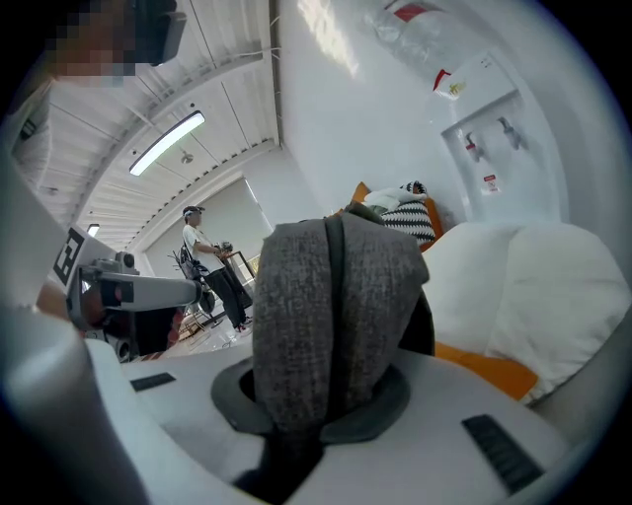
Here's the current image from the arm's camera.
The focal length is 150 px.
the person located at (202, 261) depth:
1.52 m.
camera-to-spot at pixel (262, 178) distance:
2.75 m.
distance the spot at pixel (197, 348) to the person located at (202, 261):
1.41 m.
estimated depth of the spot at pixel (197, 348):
1.69 m.
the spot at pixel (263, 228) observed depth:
2.98 m.
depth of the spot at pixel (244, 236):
2.95 m.
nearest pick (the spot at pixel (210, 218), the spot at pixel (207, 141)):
The spot at pixel (207, 141).
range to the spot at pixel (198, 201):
2.71 m.
